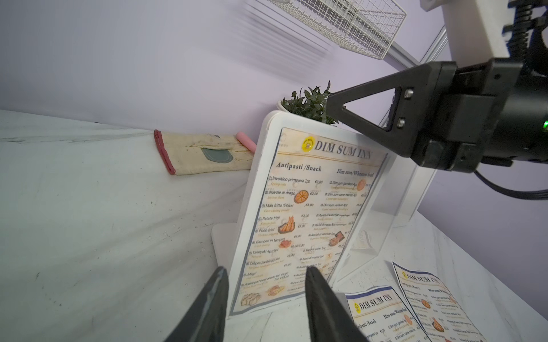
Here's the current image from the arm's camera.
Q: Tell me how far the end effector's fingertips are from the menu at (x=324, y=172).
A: 107 mm
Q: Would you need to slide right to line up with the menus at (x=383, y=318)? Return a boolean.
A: True
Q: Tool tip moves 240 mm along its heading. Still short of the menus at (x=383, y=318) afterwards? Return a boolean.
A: False
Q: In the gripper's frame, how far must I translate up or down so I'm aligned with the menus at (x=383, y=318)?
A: Down by 232 mm
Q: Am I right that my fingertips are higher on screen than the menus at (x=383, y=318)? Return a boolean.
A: True
